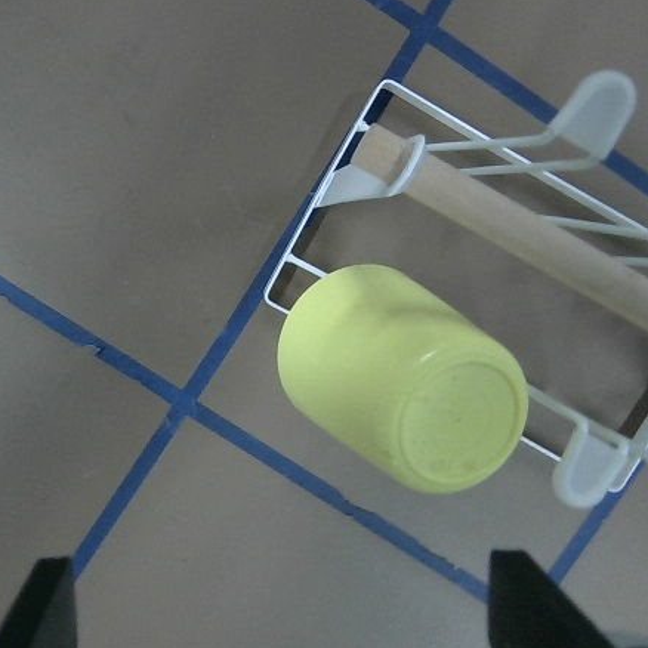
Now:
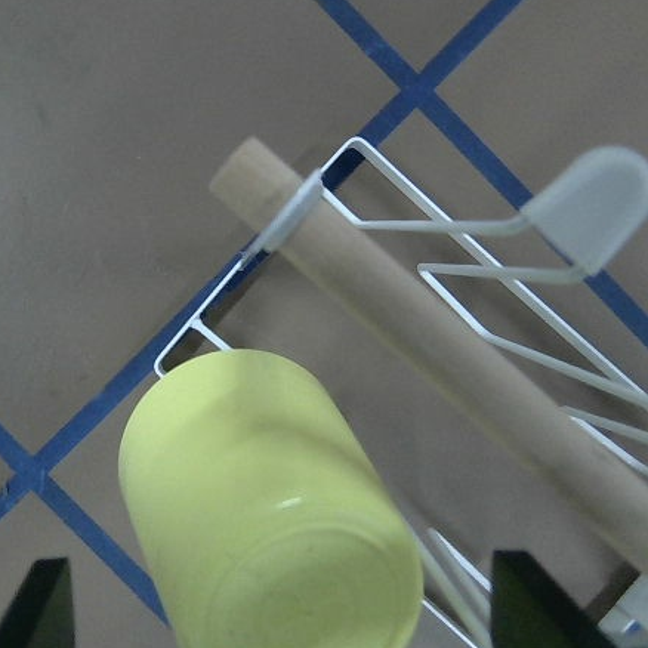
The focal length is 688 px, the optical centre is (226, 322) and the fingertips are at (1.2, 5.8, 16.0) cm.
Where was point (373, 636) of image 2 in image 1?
[502, 427]
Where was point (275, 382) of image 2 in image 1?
[387, 282]
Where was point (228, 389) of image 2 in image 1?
[357, 294]
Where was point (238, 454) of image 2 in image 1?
[387, 332]
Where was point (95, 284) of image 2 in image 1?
[201, 245]
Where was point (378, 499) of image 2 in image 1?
[489, 339]
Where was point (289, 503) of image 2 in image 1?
[435, 352]
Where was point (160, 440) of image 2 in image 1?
[319, 340]
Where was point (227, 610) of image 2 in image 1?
[409, 427]
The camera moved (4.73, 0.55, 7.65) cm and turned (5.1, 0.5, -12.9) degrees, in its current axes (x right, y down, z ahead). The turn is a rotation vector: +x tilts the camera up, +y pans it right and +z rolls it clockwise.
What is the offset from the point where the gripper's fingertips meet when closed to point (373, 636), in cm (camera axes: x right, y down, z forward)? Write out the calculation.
Match in image 1: (502, 427)
Lens distortion: small
With the camera's turn undone = (502, 427) rotated by (-5.1, -0.5, 12.9) degrees = (463, 550)
Disparity in x = 463 - 373 = 90 px
Pixels from centre = 463 - 226 = 237 px
Depth = (focal length · move right - pixels from centre · move ahead) / disparity = (688 · 4.73 - 237 · 7.65) / 90 = (3254.24 - 1813.05) / 90 = 1441.19 / 90 = 16.0 cm
Right of the camera = (x - centre x) · depth / focal length = (373 - 226) · 16.0 / 688 = 3.4 cm
Down from the camera = (y - centre y) · depth / focal length = (636 - 322) · 16.0 / 688 = 7.3 cm
Offset = (right, down, depth) - fingertips = (3.4, 7.3, 16.0) - (1.2, 5.8, 16.0) = (2.2, 1.5, 0.0) cm
Between the fingers? maybe
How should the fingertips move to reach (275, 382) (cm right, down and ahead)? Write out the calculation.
Match in image 1: (387, 282)
Lens distortion: small
With the camera's turn undone = (387, 282) rotated by (-5.1, -0.5, 12.9) degrees = (379, 379)
Disparity in x = 379 - 275 = 104 px
Pixels from centre = 379 - 226 = 153 px
Depth = (focal length · move right - pixels from centre · move ahead) / disparity = (688 · 4.73 - 153 · 7.65) / 104 = (3254.24 - 1170.45) / 104 = 2083.79 / 104 = 20.0 cm
Right of the camera = (x - centre x) · depth / focal length = (275 - 226) · 20.0 / 688 = 1.4 cm
Down from the camera = (y - centre y) · depth / focal length = (382 - 322) · 20.0 / 688 = 1.7 cm
Offset = (right, down, depth) - fingertips = (1.4, 1.7, 20.0) - (1.2, 5.8, 16.0) = (0.2, -4.1, 4.0) cm
Between the fingers? no
